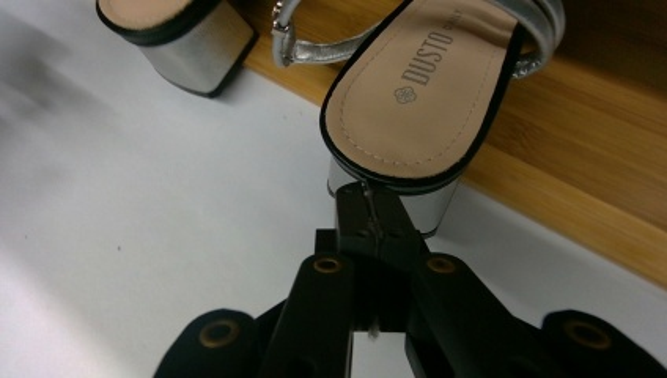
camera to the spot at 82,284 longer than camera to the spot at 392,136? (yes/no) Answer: yes
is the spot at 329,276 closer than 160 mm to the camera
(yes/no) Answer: yes
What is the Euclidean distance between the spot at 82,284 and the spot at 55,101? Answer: 130 mm
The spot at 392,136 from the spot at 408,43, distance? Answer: 46 mm
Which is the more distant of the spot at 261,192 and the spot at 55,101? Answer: the spot at 55,101
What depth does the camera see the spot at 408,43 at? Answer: 126 mm
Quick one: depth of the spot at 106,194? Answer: 209 mm
